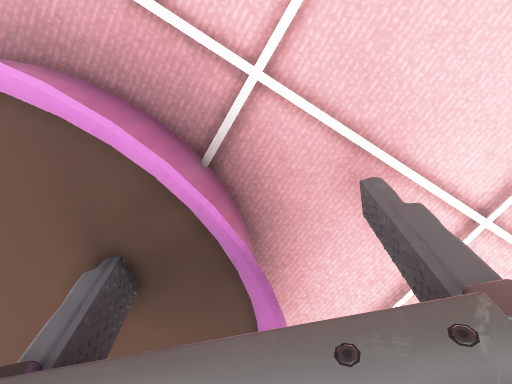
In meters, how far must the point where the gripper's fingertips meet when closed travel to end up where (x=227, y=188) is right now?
0.024

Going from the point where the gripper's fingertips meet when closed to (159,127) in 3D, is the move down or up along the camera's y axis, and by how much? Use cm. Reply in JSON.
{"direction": "up", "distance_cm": 4.5}

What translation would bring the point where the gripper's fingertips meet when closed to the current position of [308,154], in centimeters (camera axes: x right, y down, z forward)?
(3.0, -3.4, 0.5)

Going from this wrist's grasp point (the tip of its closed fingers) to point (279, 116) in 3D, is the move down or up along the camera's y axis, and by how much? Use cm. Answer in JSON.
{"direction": "up", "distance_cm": 5.2}

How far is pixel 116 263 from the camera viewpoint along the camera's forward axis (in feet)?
0.427

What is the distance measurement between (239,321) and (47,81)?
5.20 inches

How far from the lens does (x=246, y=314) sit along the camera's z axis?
0.492ft

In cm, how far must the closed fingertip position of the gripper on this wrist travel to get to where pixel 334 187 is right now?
5.1

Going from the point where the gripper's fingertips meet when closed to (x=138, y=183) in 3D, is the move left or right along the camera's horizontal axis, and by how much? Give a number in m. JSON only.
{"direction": "left", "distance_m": 0.043}

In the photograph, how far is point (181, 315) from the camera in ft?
0.493

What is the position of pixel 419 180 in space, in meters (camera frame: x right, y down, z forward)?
(0.085, -0.006, 0.158)

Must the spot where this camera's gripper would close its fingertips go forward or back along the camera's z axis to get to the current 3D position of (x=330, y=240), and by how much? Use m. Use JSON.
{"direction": "forward", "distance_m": 0.028}

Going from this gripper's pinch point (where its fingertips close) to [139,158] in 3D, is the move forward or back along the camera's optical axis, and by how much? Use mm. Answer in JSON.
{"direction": "back", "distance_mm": 59}

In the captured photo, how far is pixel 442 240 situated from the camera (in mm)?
94

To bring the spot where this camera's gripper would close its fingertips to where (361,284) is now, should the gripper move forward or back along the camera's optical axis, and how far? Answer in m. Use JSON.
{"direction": "forward", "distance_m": 0.043}

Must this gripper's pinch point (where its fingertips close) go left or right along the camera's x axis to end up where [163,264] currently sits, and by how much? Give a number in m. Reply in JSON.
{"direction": "left", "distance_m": 0.038}

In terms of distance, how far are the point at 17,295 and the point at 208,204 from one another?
11.7 cm

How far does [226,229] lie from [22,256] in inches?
3.94

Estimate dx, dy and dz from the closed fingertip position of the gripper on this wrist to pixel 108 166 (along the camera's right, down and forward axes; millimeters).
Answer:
(-53, -25, -37)

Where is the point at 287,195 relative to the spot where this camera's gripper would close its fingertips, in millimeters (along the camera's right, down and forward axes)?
(20, -13, 15)
